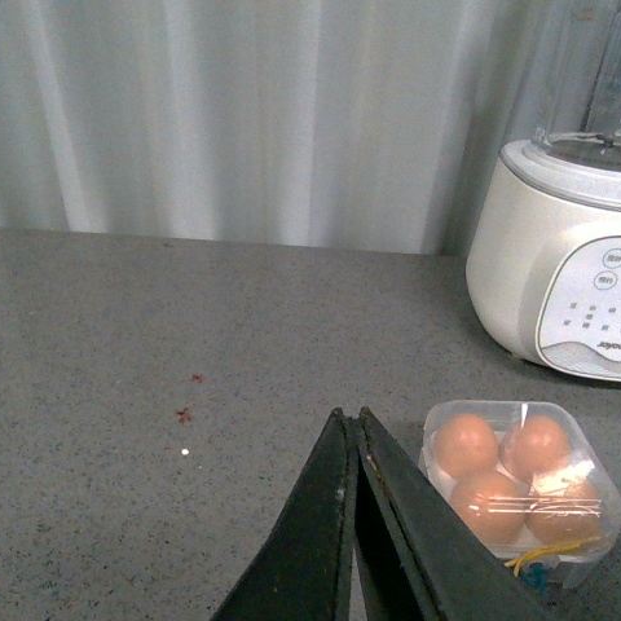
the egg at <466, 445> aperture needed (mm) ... 41
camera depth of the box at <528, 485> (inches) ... 12
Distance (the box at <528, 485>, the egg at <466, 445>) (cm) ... 4
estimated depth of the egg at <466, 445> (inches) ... 13
